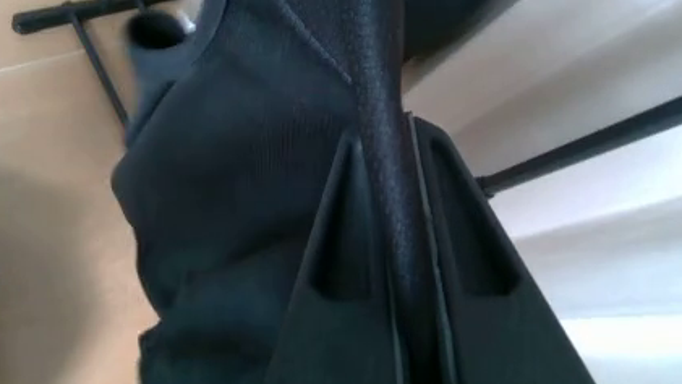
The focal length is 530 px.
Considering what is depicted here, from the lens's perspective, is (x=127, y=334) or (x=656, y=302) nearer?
(x=656, y=302)

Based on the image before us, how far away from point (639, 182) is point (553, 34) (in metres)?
0.205

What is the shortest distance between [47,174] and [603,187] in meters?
0.987

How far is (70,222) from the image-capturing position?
40.72 inches

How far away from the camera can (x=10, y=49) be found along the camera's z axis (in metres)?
1.042

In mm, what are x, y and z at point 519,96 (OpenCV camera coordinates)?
(243, -130, 693)

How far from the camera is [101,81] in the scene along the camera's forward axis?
111.6 centimetres

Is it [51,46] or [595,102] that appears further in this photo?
[51,46]

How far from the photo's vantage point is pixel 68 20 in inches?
43.50

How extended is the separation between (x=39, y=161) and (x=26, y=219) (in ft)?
0.383

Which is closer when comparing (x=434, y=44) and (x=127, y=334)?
(x=434, y=44)

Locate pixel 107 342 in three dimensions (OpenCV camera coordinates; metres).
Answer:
(-0.444, 0.287, 1.023)

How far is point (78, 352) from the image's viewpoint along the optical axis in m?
0.998

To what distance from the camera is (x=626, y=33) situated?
21.12 inches

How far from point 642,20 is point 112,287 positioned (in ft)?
3.267

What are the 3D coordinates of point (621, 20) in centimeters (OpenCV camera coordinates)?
(30.0, -18.3, 53.3)

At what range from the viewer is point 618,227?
0.678m

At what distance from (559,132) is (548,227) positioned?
16.0cm

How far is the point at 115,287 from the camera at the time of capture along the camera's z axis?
1050 millimetres

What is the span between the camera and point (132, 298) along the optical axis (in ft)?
3.485

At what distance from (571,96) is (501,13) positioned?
0.136 metres
